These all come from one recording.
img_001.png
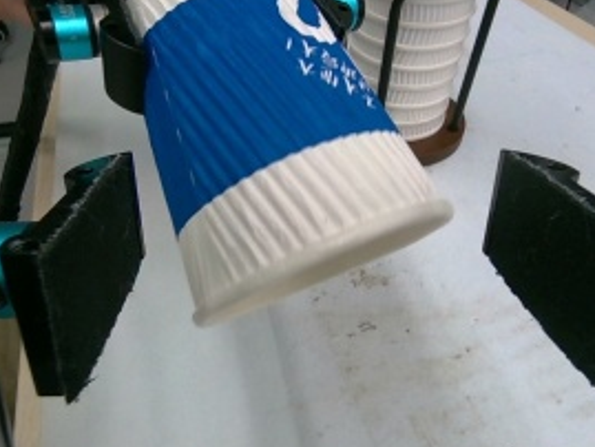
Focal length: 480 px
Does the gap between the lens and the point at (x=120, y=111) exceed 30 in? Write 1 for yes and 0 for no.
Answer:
0
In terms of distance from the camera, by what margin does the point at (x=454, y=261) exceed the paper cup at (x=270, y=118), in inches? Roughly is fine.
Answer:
7 in
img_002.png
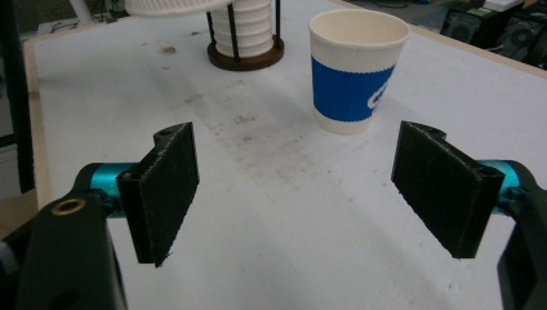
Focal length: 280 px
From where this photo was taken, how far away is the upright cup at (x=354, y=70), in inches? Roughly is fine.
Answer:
8 in
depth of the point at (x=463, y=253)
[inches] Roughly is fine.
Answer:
3 in
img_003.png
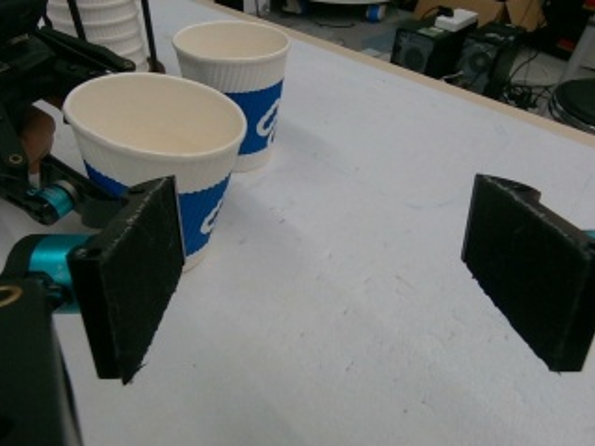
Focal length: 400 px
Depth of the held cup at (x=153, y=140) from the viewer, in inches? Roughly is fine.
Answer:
8 in
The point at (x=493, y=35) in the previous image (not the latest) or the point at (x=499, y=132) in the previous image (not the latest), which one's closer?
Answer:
the point at (x=499, y=132) in the previous image (not the latest)
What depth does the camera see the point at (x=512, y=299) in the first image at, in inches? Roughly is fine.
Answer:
11 in
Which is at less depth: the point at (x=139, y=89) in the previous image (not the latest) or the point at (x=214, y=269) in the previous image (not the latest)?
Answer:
the point at (x=214, y=269) in the previous image (not the latest)
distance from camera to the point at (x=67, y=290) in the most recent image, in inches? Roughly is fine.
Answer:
3 in
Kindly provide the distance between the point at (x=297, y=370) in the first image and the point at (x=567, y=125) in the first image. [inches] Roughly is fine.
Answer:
12 in
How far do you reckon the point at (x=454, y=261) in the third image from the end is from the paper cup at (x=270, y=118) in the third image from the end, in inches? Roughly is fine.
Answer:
8 in
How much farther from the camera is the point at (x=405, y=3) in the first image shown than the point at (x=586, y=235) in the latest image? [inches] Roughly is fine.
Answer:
8 in
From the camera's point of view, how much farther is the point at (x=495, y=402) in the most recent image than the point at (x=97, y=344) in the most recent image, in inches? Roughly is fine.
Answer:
5 in
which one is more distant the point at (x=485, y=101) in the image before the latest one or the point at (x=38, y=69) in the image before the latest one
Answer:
the point at (x=38, y=69) in the image before the latest one
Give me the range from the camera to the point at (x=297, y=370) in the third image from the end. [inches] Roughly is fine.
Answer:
9 in
